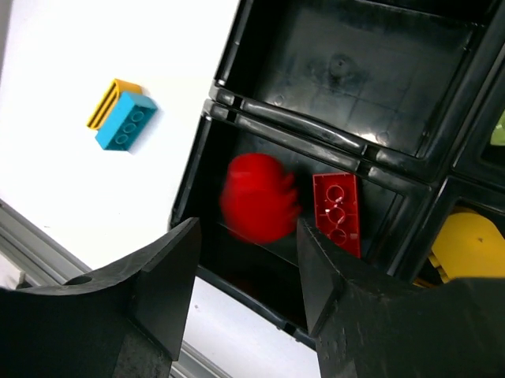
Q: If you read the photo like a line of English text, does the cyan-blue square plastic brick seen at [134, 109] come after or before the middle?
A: before
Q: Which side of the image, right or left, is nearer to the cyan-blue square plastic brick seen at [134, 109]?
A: left
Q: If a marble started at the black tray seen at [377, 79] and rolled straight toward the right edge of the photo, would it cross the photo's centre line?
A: no
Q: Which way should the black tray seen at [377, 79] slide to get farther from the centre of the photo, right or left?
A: right
